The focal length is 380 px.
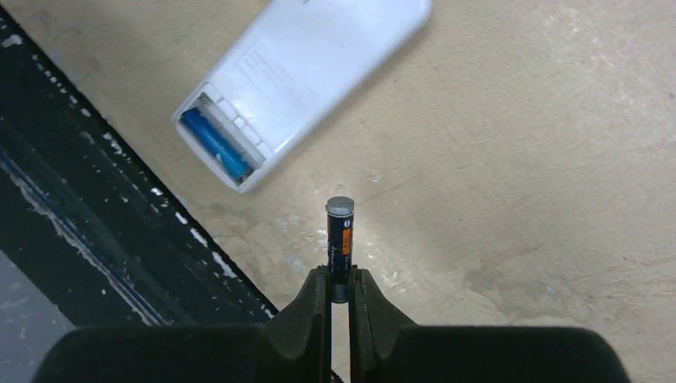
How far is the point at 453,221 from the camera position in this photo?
0.643 feet

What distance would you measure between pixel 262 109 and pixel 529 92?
0.413 ft

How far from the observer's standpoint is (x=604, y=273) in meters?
0.189

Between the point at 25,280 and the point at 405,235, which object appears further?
the point at 25,280

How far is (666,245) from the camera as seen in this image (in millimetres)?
181

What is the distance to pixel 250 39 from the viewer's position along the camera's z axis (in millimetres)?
174

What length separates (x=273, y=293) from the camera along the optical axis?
22.4 cm

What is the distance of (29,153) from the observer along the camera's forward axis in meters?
0.223

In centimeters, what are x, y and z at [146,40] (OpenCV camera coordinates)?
(-10.0, -7.9, 20.0)

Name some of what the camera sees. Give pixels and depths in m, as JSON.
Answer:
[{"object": "table", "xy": [538, 159], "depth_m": 0.182}, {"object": "dark battery", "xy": [339, 233], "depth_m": 0.136}, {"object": "remote control", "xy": [306, 76], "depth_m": 0.173}, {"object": "blue battery", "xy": [216, 144], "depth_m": 0.194}]

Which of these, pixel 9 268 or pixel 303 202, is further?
pixel 9 268

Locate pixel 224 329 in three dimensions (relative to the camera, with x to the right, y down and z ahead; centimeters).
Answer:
(-1.0, 1.2, 3.4)

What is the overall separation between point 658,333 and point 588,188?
90mm

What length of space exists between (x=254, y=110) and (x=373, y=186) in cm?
7.1

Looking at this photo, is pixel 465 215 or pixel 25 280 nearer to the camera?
pixel 465 215

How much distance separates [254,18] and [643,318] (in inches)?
9.95

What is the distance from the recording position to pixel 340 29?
16.5cm

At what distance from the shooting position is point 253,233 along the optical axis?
0.217 metres
